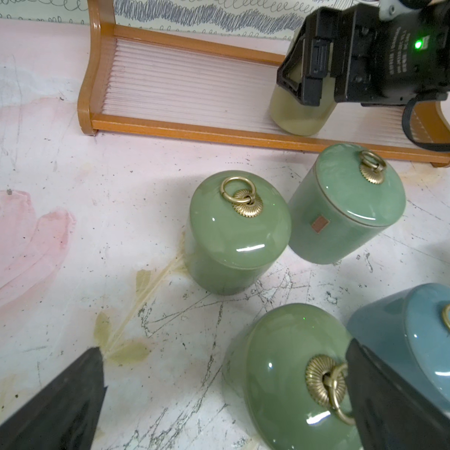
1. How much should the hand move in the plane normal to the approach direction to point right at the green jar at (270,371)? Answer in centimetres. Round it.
Right: 2 cm; down: 4 cm
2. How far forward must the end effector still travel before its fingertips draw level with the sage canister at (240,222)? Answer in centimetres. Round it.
8 cm
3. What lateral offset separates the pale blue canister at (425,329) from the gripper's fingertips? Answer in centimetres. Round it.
Right: 13 cm
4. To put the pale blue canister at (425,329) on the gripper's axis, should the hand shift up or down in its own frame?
Down
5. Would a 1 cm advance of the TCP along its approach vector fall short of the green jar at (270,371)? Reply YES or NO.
YES
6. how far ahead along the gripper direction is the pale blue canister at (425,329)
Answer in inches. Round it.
2 in
